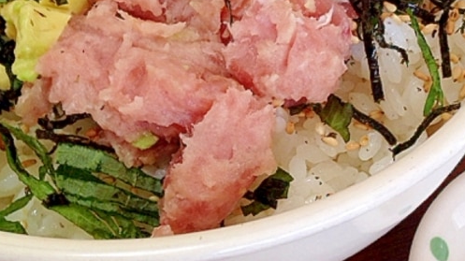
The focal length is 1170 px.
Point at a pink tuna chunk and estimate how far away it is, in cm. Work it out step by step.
Pixel: (129, 78)
Edge pixels: (37, 70), (234, 83)
Size in the image = sqrt((234 - 37)**2 + (83 - 70)**2) = 197 px
Physical size ~ 4.8 cm
Distance from the camera = focal length * physical size / size in the image = 1170 * 4.8 / 197 = 28.5 cm
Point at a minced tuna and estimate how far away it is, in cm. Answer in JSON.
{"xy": [228, 24], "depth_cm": 29.4}
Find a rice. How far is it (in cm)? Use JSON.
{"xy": [394, 112], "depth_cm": 31.3}
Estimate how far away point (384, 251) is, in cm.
30.9
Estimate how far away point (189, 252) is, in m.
0.24
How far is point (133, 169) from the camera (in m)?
0.29
